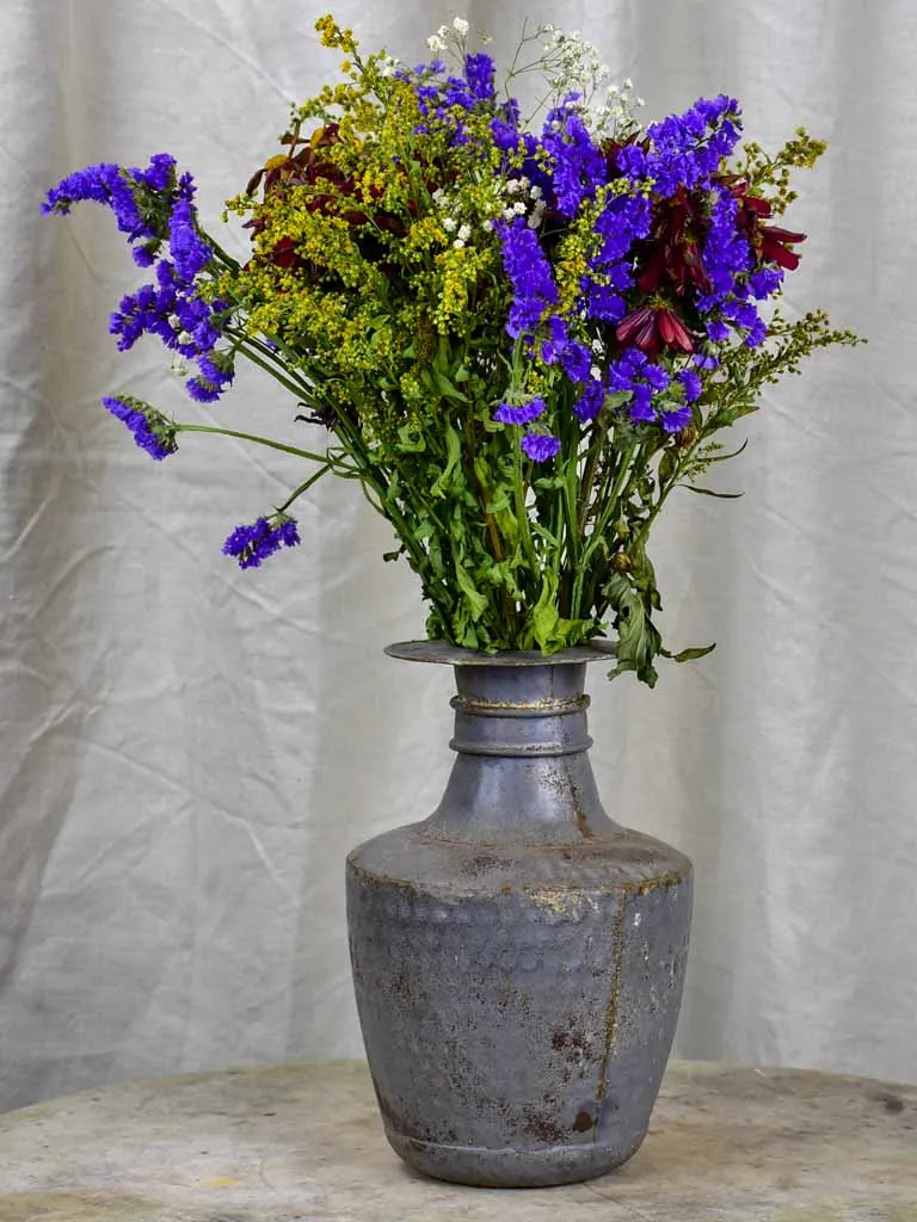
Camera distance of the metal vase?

1.42 metres

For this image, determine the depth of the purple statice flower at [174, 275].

1.46 metres

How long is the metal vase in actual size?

0.27 metres

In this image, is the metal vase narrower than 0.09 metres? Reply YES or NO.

NO

